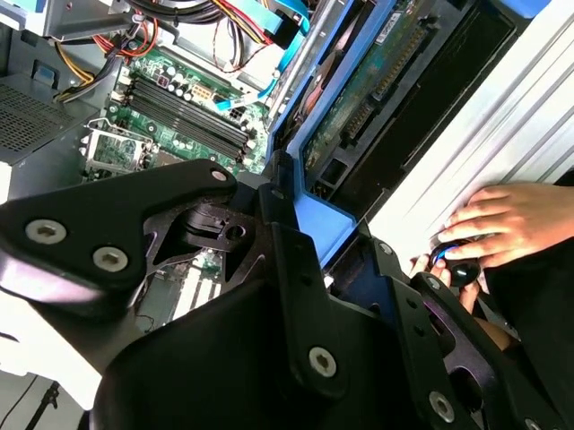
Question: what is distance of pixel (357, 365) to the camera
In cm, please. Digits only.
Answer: 7.6

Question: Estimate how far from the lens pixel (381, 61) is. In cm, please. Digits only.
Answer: 12.7

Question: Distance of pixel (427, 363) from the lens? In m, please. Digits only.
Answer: 0.079

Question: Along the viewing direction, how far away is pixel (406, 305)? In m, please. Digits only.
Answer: 0.095

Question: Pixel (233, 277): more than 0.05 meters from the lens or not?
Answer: yep

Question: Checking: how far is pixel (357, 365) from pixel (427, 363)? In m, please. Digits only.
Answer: 0.017

